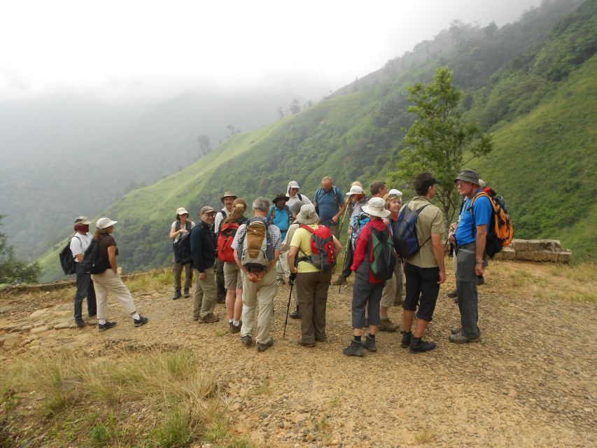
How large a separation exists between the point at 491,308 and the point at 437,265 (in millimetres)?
2417

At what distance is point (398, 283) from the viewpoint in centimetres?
505

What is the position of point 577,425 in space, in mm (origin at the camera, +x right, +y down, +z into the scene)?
(2235, 1620, 2535)

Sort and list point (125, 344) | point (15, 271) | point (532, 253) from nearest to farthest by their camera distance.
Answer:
point (125, 344) → point (532, 253) → point (15, 271)

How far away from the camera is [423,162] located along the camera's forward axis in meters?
14.7

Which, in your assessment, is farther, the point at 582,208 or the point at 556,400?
the point at 582,208

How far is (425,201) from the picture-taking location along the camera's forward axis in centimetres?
357

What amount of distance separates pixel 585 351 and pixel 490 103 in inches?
2347

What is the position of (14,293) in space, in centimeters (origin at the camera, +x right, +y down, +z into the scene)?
(-756, 185, 841)

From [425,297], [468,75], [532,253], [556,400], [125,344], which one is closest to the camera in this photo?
[556,400]

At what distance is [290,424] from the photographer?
8.87 ft

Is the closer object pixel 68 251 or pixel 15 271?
pixel 68 251

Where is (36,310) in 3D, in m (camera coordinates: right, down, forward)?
(-5.80, 1.92, 7.00)

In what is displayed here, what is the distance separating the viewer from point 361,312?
3701mm

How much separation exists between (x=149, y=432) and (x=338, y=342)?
2.30 metres

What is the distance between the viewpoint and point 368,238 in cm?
360

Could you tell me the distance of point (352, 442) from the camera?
246 cm

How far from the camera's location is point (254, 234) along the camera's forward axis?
3.85m

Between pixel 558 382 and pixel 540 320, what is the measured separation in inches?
71.0

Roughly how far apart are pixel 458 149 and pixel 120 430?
1536cm

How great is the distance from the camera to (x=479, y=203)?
363 cm

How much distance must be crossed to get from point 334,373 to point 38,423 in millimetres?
3077

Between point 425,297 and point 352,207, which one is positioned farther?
point 352,207
